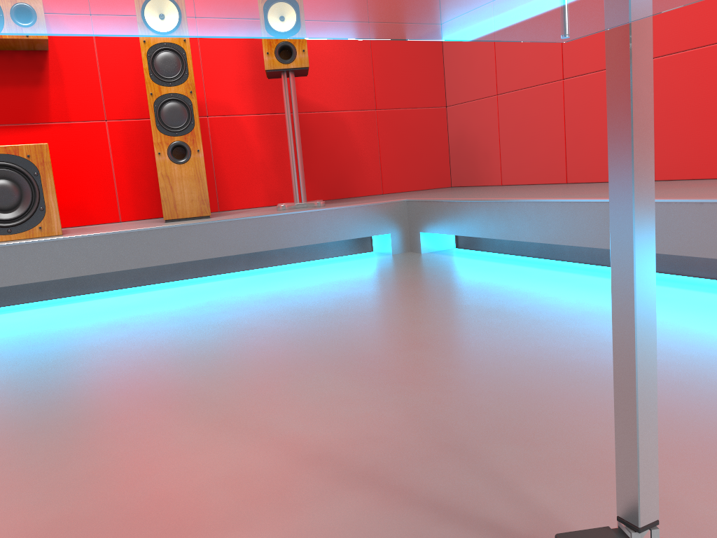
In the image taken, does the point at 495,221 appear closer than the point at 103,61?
Yes

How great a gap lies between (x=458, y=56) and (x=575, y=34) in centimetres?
348

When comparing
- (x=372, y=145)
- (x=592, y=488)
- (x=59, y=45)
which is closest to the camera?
(x=592, y=488)

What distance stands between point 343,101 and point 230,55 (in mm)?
684

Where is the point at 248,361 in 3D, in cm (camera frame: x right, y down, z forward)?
(-25, 21, 139)

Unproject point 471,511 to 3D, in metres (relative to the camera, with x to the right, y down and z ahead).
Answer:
(0.13, 0.28, 0.71)

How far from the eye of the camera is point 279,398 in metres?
1.13

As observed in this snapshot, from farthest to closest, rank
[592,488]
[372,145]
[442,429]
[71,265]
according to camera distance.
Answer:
[372,145] > [71,265] > [442,429] > [592,488]

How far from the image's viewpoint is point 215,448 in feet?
3.10

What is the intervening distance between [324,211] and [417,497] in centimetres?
207

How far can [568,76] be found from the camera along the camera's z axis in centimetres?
297

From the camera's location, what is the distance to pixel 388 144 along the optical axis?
12.3 feet

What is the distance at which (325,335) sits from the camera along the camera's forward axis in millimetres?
1556

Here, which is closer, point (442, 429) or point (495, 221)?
point (442, 429)

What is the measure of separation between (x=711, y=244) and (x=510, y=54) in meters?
2.03

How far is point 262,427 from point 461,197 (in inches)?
74.2

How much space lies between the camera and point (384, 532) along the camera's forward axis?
687 millimetres

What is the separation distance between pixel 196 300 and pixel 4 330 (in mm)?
597

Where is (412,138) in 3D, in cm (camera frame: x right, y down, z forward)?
(33, -80, 381)

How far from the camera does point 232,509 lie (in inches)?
30.0

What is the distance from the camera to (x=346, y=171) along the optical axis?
143 inches

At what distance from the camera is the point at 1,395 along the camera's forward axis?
1.30 metres

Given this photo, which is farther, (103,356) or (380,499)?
(103,356)
